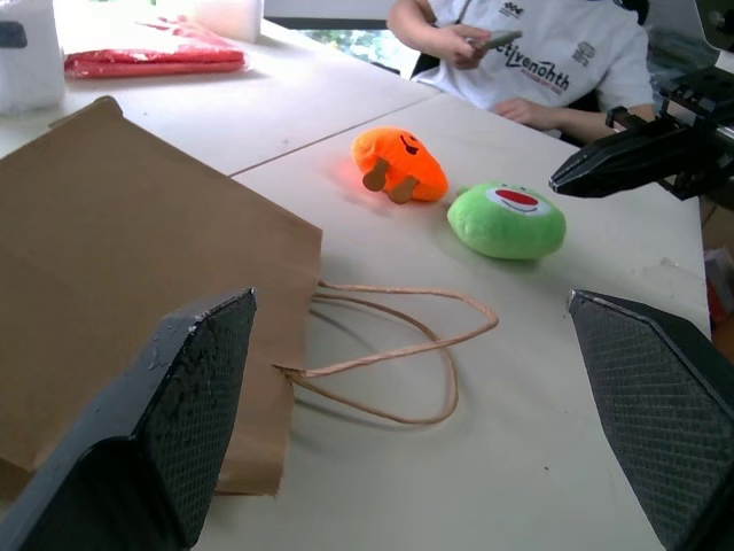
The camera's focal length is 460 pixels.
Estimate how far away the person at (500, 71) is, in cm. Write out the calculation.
True span ≈ 46.5 cm
Opposite edges: (419, 71), (648, 71)
Span in pixels = 648 − 419 = 229 px
Distance from the camera = focal length × true span ÷ span in pixels = 460 × 46.5 ÷ 229 = 93.4 cm
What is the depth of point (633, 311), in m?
0.080
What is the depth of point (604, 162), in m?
0.245
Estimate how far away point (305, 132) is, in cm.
46.6
